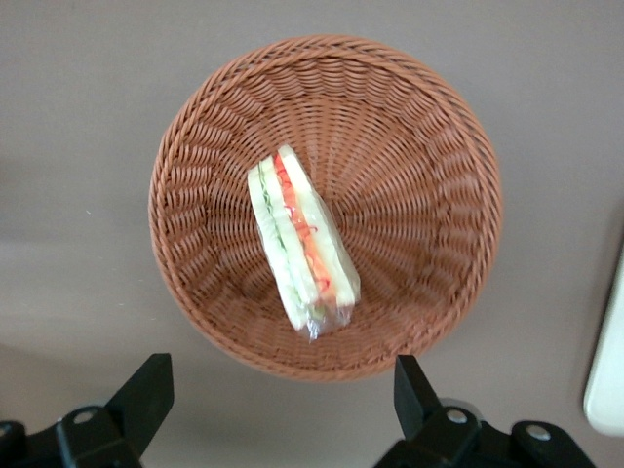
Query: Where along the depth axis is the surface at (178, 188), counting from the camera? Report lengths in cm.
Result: About 32.2 centimetres.
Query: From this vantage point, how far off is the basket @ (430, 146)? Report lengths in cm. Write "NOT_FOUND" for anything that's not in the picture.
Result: About 33.0 centimetres.
